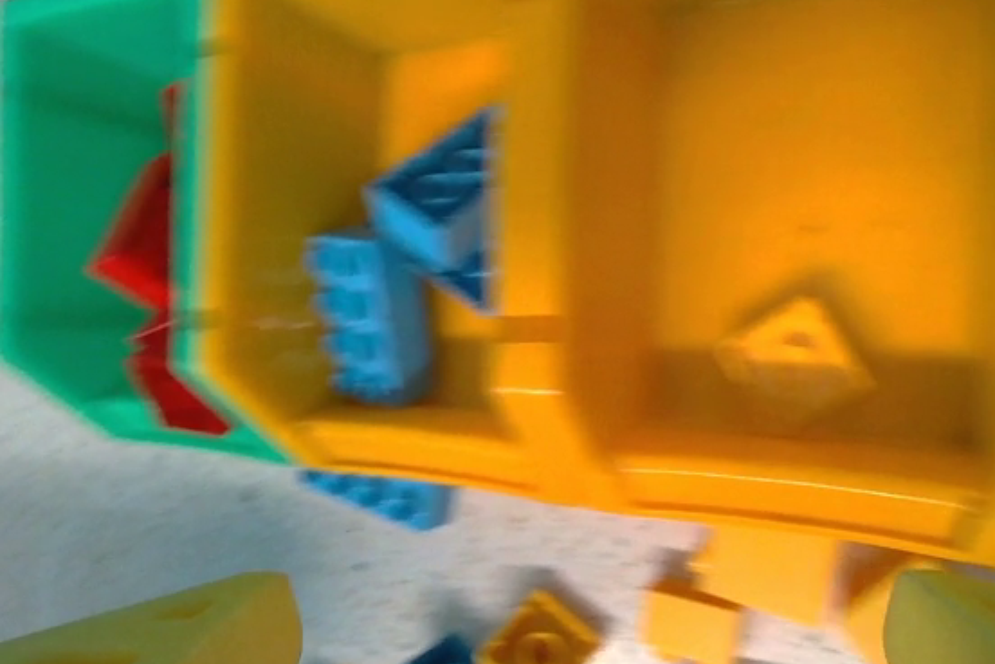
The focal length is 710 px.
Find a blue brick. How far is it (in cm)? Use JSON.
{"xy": [410, 504], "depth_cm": 26.7}
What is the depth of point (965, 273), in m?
0.206
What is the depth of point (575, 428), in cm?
18.8
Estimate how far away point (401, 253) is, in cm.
25.1
